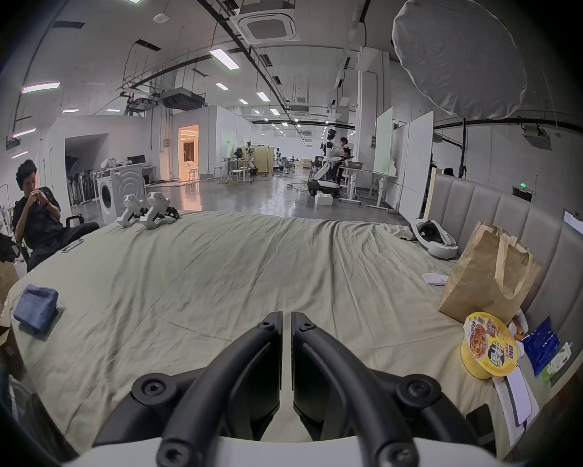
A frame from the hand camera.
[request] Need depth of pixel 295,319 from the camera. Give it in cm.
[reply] The depth is 9.0 centimeters.
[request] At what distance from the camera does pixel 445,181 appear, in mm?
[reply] 741 millimeters, roughly.
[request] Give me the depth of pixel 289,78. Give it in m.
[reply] The camera is 5.540 meters from pixel 289,78.
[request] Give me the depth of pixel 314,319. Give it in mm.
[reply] 358 millimeters.
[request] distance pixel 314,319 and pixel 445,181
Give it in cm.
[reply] They're about 98.2 centimeters apart.
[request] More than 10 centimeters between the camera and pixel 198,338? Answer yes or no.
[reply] Yes
